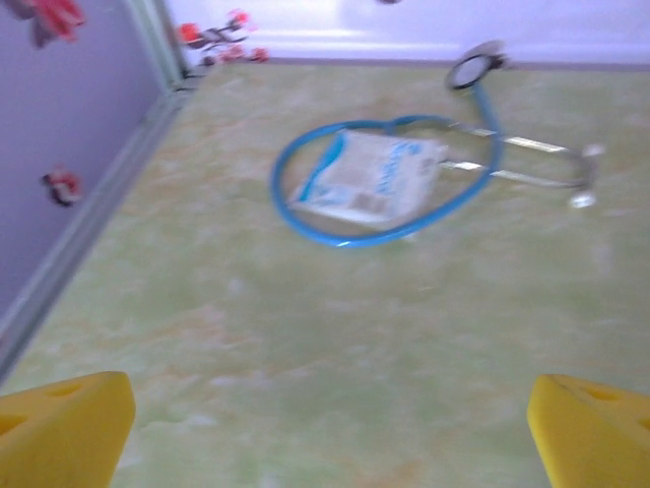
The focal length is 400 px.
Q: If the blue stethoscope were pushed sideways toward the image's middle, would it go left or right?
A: Left
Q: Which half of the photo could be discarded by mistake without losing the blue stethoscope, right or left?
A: Left
